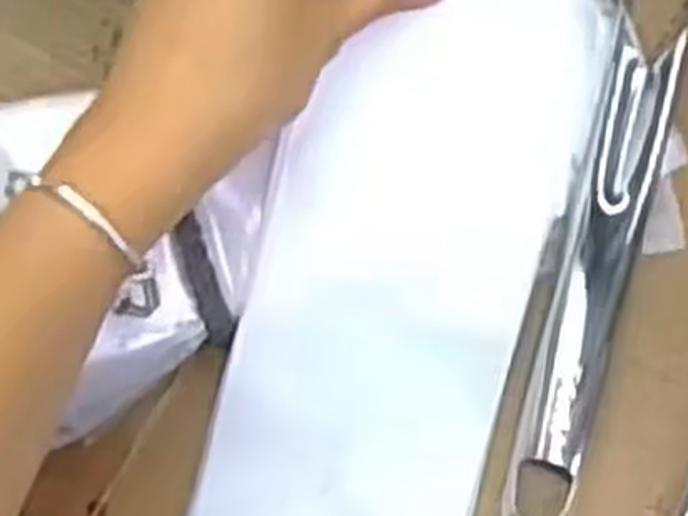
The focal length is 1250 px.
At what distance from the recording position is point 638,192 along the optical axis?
45.4cm

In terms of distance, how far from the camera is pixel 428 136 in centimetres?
44.5

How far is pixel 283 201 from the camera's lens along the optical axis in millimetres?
449

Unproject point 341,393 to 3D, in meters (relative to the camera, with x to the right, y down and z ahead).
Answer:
(-0.001, 0.049, 0.456)

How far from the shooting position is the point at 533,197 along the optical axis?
44.4 centimetres

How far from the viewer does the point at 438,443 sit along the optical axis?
0.45 meters

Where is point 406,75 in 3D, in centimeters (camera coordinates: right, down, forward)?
(2.2, -6.3, 44.2)

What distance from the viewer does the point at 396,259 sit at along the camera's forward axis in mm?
451

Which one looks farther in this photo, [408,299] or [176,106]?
[408,299]

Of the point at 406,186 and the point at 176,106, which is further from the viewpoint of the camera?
the point at 406,186

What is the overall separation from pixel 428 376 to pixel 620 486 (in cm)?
8.1

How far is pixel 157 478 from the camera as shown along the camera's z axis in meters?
0.47

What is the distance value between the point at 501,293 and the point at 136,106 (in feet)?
0.48

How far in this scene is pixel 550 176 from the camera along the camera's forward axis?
0.45 meters

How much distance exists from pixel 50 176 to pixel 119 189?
2.0cm

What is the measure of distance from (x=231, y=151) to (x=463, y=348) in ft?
0.38

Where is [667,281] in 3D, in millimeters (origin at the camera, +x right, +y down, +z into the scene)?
(120, 9, 463)

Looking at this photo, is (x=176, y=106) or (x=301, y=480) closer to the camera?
(x=176, y=106)

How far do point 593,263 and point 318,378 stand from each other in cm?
10.8

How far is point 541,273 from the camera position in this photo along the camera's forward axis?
451 mm

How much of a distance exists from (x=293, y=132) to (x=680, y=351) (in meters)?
0.16
